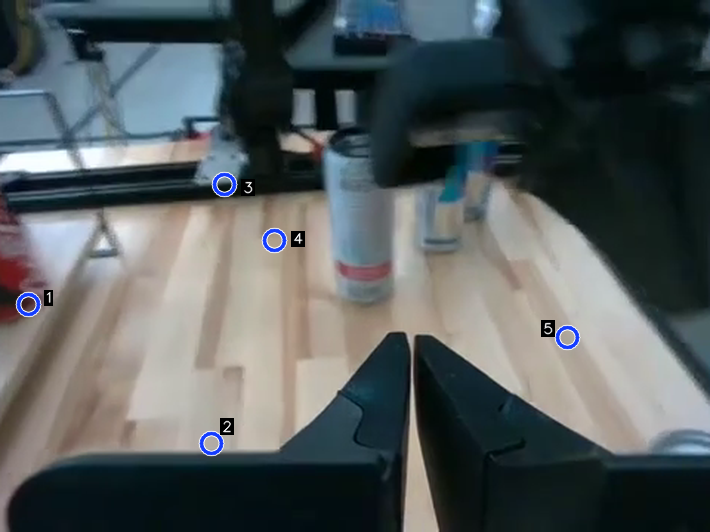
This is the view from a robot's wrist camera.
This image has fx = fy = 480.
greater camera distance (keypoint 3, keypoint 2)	keypoint 3
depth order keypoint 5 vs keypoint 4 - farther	keypoint 4
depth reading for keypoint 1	0.395 m
